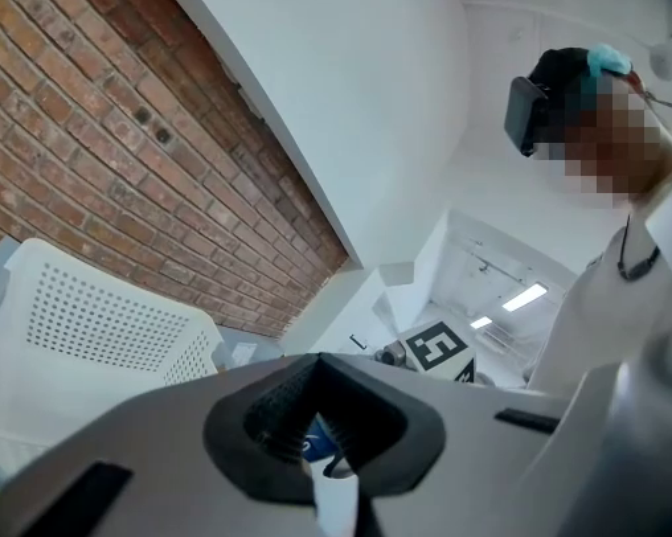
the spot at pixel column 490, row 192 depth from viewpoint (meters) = 1.196
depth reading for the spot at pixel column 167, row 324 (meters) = 0.301
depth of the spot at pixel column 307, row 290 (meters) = 1.127
